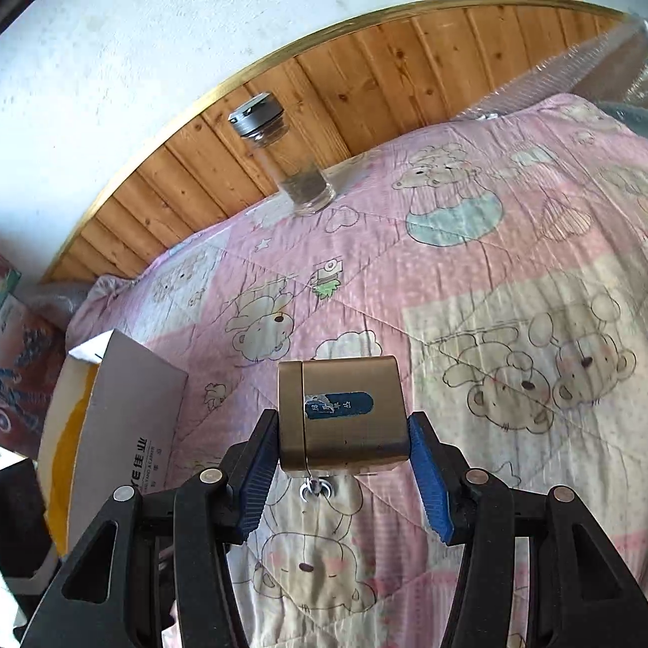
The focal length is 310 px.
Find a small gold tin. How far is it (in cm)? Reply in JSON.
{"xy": [339, 410], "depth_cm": 12.0}
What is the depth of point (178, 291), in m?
0.493
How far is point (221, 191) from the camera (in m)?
0.505
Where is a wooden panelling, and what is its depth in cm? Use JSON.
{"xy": [362, 88], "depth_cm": 36.0}
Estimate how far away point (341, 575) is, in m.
0.174
